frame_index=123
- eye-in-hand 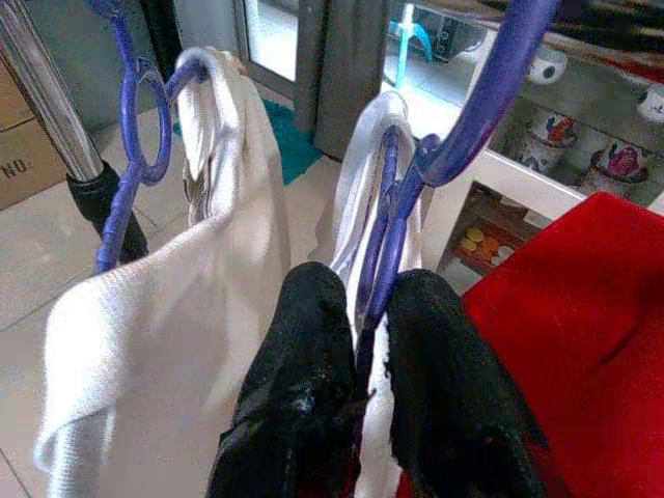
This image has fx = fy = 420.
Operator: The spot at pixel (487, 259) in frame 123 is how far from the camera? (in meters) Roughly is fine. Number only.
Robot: 0.86
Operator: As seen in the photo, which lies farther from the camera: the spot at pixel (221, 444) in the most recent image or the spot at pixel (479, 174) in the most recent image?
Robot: spot at pixel (479, 174) in the most recent image
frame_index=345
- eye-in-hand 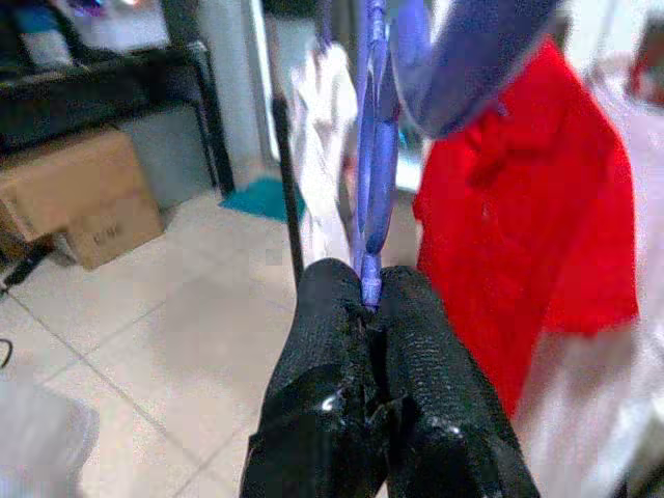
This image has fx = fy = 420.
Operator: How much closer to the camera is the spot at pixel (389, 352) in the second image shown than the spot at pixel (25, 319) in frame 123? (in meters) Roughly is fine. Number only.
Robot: 0.92
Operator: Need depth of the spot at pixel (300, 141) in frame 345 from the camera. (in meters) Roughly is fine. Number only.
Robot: 0.77
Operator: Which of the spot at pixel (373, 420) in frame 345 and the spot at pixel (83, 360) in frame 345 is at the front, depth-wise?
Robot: spot at pixel (373, 420) in frame 345
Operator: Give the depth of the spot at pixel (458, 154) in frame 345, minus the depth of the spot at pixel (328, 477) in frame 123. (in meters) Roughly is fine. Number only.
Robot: 0.53
